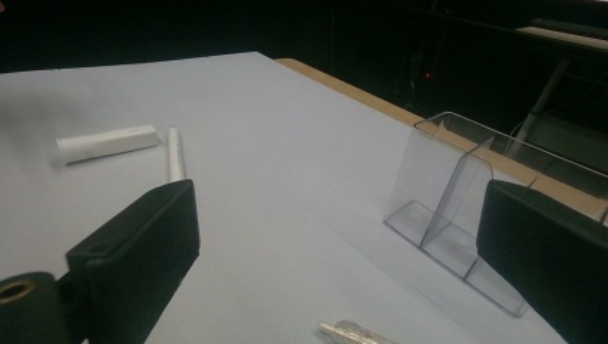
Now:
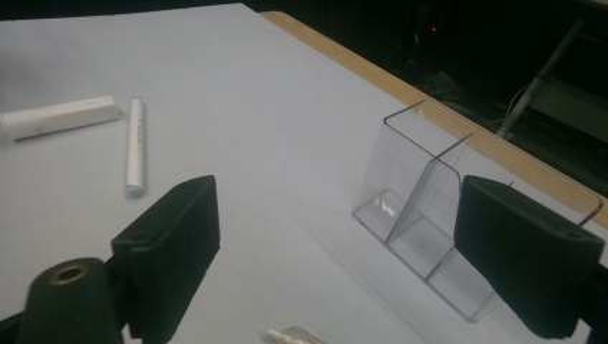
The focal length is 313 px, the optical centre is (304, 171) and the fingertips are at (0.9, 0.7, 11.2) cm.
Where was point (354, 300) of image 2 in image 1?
[398, 297]
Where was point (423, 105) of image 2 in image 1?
[445, 116]
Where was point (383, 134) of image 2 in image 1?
[414, 137]
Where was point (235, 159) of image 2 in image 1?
[267, 177]
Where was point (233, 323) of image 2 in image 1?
[284, 318]
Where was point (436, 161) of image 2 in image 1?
[467, 156]
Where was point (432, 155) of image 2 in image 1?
[463, 151]
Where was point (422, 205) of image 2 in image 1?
[449, 213]
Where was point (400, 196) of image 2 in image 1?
[427, 206]
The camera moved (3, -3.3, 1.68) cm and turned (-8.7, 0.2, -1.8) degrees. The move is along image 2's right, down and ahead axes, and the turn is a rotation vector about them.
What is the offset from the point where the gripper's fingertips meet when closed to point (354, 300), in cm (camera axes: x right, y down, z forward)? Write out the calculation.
In image 1: (398, 297)
Lens distortion: small
With the camera's turn undone = (398, 297) rotated by (8.7, -0.2, 1.8) degrees = (389, 247)
Shift in y = 247 - 300 = -53 px
Pixels from centre = 247 - 171 = 76 px
Depth = (focal length · move down - pixels from centre · move ahead) / shift = (313 · (-3.3) - 76 · 1.68) / (-53) = (-1032.9 - 127.68) / (-53) = -1160.58 / (-53) = 21.9 cm
Right of the camera = (x - centre x) · depth / focal length = (354 - 304) · 21.9 / 313 = 3.5 cm
Down from the camera = (y - centre y) · depth / focal length = (300 - 171) · 21.9 / 313 = 9.0 cm
From the fingertips = (right, down, depth) - fingertips = (3.5, 9.0, 21.9) - (0.9, 0.7, 11.2) = (2.6, 8.3, 10.7) cm
Between the fingers? no
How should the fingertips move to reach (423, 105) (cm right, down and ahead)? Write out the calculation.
In image 1: (445, 116)
Lens distortion: small
With the camera's turn undone = (445, 116) rotated by (8.7, -0.2, 1.8) degrees = (452, 70)
Shift in y = 70 - 105 = -35 px
Pixels from centre = 70 - 171 = -101 px
Depth = (focal length · move down - pixels from centre · move ahead) / shift = (313 · (-3.3) - (-101) · 1.68) / (-35) = (-1032.9 - (-169.68)) / (-35) = -863.22 / (-35) = 24.7 cm
Right of the camera ≈ 9.5 cm
Down from the camera ≈ -5.3 cm
From the fingertips = (right, down, depth) - fingertips = (9.5, -5.3, 24.7) - (0.9, 0.7, 11.2) = (8.6, -6.0, 13.5) cm
Between the fingers? no
